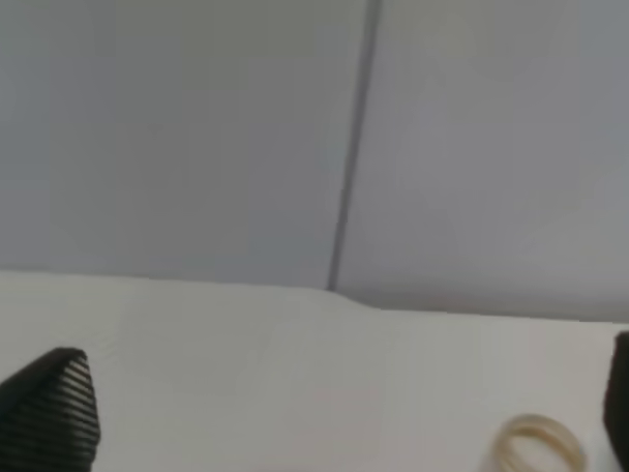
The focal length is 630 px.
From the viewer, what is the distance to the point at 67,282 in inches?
19.78

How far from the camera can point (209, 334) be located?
47.1cm

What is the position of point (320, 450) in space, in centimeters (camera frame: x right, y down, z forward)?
(0.3, 13.2, 39.0)

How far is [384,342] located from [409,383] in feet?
0.152

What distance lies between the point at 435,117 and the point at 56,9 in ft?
0.825

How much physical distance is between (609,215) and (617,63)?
0.429 feet

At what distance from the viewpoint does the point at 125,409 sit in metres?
0.397

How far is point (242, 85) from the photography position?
0.417m

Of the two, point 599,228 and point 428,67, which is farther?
point 599,228

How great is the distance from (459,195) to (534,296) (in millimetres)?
131

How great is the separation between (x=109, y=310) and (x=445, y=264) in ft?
0.904

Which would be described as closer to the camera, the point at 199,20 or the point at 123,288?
the point at 199,20

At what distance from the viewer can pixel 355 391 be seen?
44.0cm

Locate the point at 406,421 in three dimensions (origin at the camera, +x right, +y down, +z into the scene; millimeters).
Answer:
(61, 124, 421)

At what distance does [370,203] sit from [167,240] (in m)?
0.166

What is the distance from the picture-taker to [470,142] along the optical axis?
0.452m

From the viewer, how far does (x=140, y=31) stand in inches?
15.45

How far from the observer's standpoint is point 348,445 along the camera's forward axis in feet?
1.300

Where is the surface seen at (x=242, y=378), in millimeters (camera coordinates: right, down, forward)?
(-50, 98, 435)

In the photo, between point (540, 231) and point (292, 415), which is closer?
point (292, 415)

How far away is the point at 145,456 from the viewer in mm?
368
